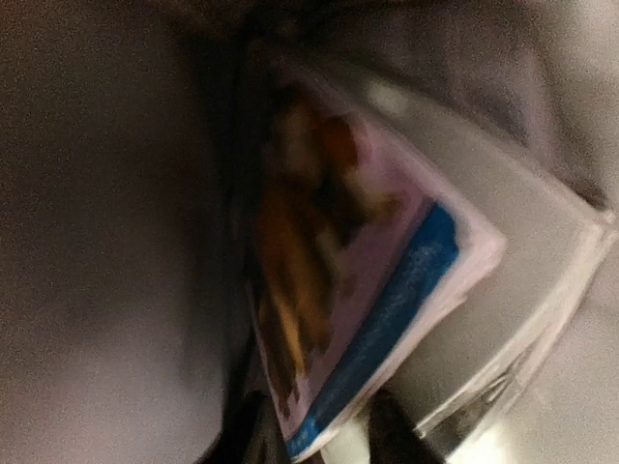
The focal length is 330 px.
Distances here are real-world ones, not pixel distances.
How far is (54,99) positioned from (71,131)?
0.48 inches

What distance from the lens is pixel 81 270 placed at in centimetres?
8.6

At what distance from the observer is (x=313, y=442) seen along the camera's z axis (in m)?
0.087

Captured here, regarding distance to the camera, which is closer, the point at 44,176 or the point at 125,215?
the point at 44,176

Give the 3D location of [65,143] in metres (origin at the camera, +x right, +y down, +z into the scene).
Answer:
(-0.076, -0.026, 0.077)

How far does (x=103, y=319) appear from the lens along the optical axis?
93 millimetres

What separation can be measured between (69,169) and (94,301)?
43 millimetres

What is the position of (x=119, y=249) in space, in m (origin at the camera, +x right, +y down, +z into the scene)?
(-0.066, 0.007, 0.097)

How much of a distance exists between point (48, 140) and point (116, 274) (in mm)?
49

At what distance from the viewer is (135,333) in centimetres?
10.4

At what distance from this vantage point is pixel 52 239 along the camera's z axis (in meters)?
0.077

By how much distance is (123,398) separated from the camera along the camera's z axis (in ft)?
0.323

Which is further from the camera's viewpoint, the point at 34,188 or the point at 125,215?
the point at 125,215

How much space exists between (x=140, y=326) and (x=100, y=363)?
2.1 centimetres

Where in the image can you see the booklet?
[358, 261]

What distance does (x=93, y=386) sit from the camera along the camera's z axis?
0.290 ft

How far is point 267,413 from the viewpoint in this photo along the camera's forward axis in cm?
8.8
